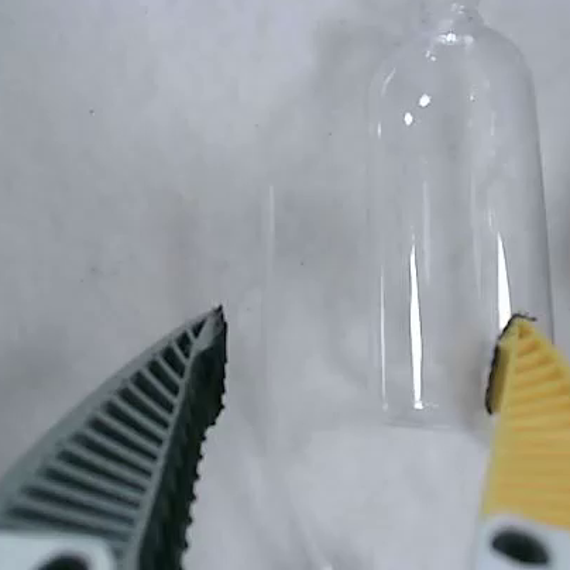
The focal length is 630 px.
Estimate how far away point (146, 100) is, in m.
0.178
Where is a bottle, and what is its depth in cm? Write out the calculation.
Pixel: (459, 234)
Edge pixels: (369, 202), (542, 194)
Apparent size = √((542 − 369)² + (202 − 194)²) = 173 px
Real size ≈ 4.8 cm
Depth = focal length × real size / apparent size = 630 × 4.8 / 173 = 17.5 cm
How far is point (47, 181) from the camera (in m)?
0.172
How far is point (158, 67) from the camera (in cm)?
18.0
